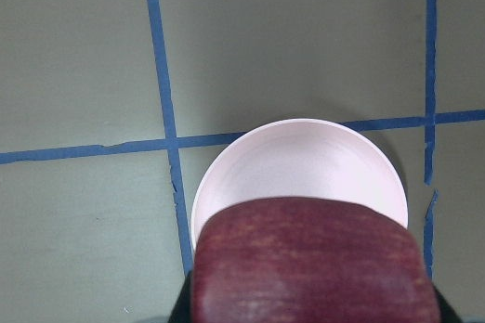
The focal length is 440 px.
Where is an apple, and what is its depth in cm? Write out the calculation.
Position in the image: (316, 308)
Edge pixels: (191, 303), (436, 303)
Apparent size = 436 − 191 = 245 px
Real size ≈ 6.9 cm
Depth = focal length × real size ÷ apparent size = 440 × 6.9 ÷ 245 = 12.4 cm
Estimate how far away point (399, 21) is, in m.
0.38
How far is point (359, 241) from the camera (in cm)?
12.9
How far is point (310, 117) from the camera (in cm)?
39.7
